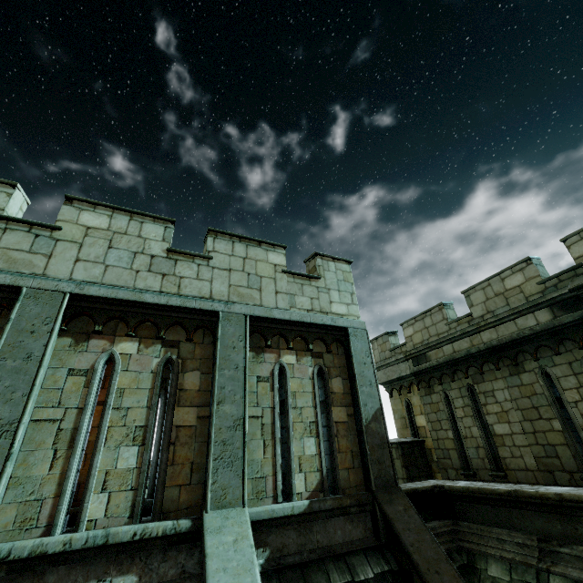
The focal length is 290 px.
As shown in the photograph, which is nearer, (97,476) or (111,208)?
(97,476)

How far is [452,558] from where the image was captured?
542 cm

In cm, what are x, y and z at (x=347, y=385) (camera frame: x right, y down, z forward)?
(130, 220, 679)

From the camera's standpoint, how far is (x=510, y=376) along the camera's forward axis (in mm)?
8516

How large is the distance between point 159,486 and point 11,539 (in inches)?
67.8

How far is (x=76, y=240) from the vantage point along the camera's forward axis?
5.54 meters

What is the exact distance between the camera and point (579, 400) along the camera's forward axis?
7.07 metres

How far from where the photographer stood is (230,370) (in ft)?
18.3

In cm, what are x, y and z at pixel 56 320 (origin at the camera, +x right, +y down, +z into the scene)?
(-384, 47, 475)

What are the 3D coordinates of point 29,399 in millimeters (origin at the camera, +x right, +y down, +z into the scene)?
(-3748, 1545, 4172)

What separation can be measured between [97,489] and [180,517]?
1.29 metres

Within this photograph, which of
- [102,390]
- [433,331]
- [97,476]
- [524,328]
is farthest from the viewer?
[433,331]

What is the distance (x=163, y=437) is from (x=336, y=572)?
3.54m

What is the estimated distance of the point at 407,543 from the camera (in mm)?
4836

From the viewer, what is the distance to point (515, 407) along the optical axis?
8.29 metres

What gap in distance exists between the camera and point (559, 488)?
197 inches

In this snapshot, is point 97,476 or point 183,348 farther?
point 183,348

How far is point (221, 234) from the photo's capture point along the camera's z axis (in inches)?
277

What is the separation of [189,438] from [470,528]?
5.75 m

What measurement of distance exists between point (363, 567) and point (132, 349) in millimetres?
5433

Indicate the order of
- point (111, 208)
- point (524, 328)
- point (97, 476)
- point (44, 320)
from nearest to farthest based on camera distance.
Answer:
1. point (97, 476)
2. point (44, 320)
3. point (111, 208)
4. point (524, 328)

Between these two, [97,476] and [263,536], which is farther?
[263,536]

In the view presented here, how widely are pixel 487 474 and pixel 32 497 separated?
35.4 ft
